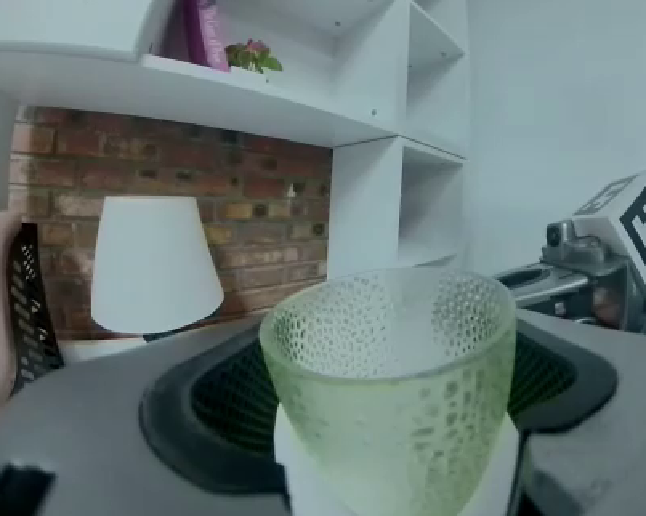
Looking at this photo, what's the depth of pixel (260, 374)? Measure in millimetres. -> About 95 millimetres
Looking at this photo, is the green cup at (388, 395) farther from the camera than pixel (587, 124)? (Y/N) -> N
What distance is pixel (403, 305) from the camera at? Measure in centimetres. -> About 11.1 centimetres
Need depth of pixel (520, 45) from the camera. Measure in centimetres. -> About 39.5 centimetres
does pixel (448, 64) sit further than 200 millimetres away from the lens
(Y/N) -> Y
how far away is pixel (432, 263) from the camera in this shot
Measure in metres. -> About 0.632 metres
